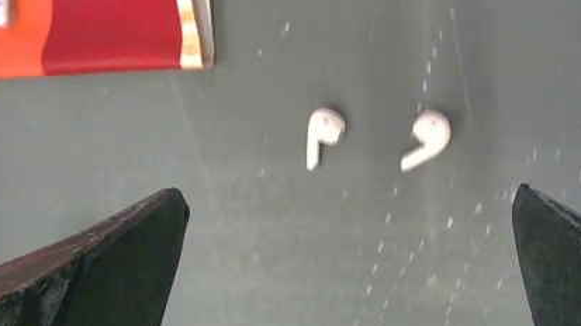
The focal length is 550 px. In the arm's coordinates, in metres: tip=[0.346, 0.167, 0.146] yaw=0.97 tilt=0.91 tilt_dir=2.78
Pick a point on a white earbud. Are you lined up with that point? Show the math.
White earbud: pixel (433, 127)
Spot straight below the gripper: (428, 166)
Gap right in the image ~ 0.005 m
Gap up in the image ~ 0.019 m
Image right, in the arm's axes = (cos(yaw), sin(yaw)) = (cos(0.97), sin(0.97)) = (0.565, 0.825)
Image up, in the arm's axes = (-sin(yaw), cos(yaw)) = (-0.825, 0.565)
Move = gap right * image right + gap up * image up = 0.005 * (0.565, 0.825) + 0.019 * (-0.825, 0.565) = (-0.013, 0.015) m
New position = tip + move = (0.346, 0.167) + (-0.013, 0.015) = (0.333, 0.182) m
Distance to move = sqrt((-0.013)**2 + 0.015**2) = 0.01985 m
Lined up (within 0.02 m)? 0.01985 < 0.02, so yes
